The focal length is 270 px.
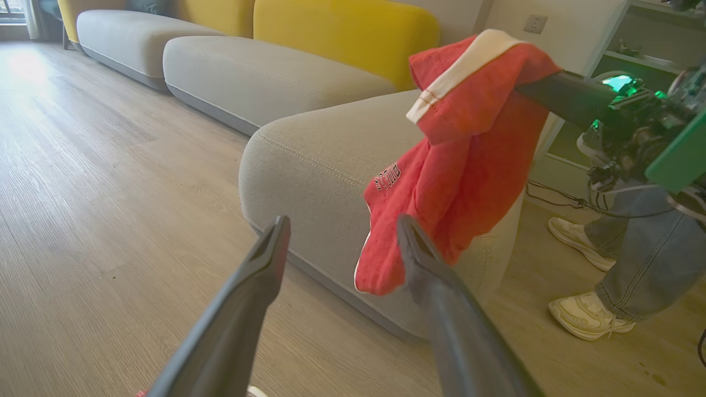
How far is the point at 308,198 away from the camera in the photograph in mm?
517

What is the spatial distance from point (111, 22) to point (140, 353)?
6.624ft

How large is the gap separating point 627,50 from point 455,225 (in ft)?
5.786

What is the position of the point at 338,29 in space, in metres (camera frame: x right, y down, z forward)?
(-0.063, -0.848, 1.413)

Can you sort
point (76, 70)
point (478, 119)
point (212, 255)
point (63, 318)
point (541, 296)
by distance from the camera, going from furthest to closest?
point (76, 70), point (541, 296), point (212, 255), point (63, 318), point (478, 119)

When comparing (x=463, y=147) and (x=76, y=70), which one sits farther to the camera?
(x=76, y=70)

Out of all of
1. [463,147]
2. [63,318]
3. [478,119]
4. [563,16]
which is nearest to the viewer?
[478,119]

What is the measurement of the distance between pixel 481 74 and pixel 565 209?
148.1cm

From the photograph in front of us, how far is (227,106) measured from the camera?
1.198m

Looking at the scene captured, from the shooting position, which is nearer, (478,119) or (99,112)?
(478,119)

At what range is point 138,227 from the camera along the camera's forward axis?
724 millimetres

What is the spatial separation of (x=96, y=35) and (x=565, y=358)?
2817 mm

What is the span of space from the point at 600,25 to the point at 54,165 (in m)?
2.391

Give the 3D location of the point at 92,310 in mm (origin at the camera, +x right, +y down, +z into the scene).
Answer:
(-524, 245, 526)

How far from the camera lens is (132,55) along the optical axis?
1.497 m

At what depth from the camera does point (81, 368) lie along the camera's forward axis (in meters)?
0.442

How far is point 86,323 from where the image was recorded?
50.3cm

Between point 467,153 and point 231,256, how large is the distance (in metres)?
0.679

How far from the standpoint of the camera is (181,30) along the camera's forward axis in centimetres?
148.6

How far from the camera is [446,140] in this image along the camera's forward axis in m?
0.156

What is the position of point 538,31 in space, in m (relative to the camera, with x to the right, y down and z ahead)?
(1.007, -0.852, 1.399)

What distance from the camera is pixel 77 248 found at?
0.634m
